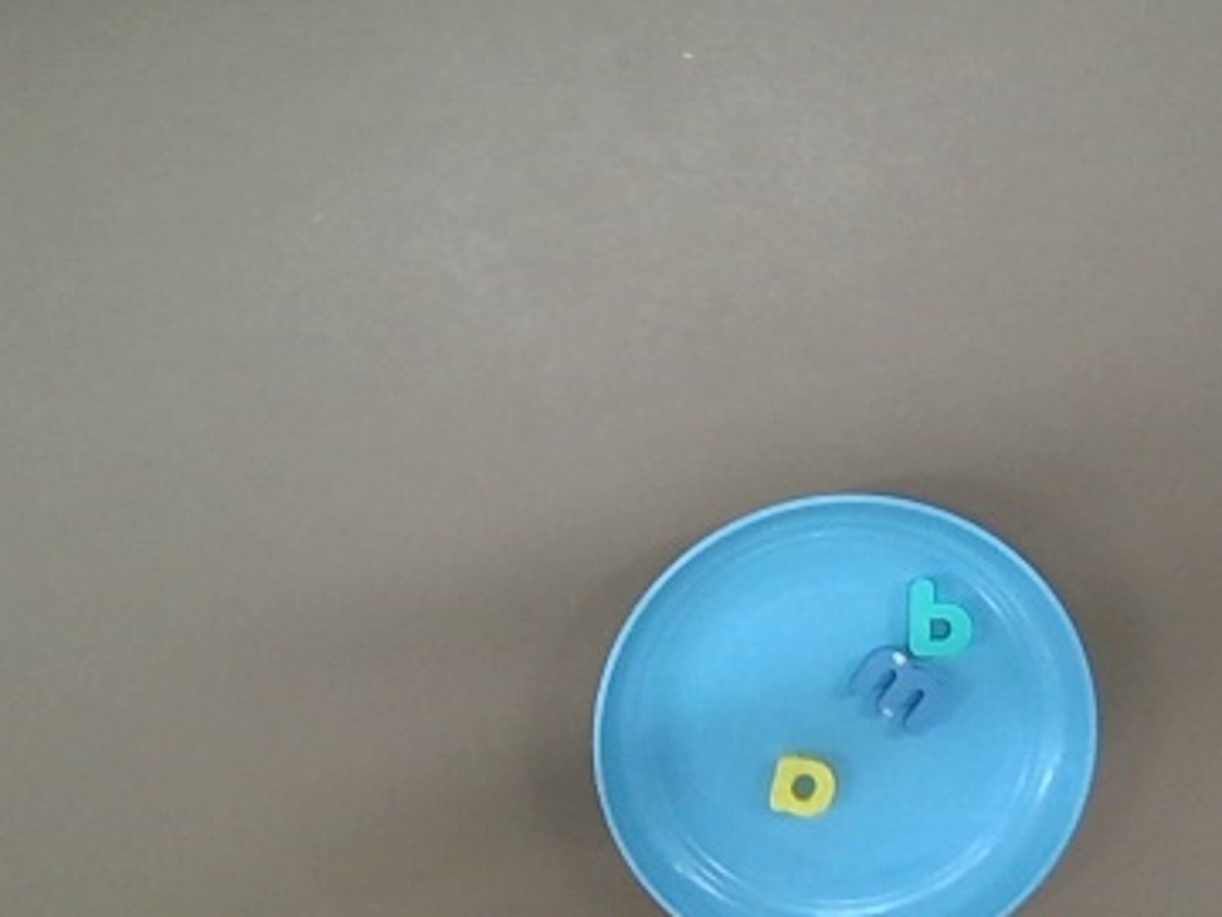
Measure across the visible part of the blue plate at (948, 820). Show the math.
Real span ≈ 19.6 cm
Edge pixels: (595, 735), (1094, 735)
Span in pixels = 1094 - 595 = 499 px
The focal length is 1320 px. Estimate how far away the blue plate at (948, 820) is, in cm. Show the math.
Depth = focal length · real span / span in pixels = 1320 · 19.6 / 499 = 51.8 cm
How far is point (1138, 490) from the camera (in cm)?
52.6
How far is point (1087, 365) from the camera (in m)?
0.515
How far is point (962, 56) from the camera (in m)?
0.490
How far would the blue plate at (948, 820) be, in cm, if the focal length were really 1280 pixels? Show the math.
Depth = focal length · real span / span in pixels = 1280 · 19.6 / 499 = 50.3 cm
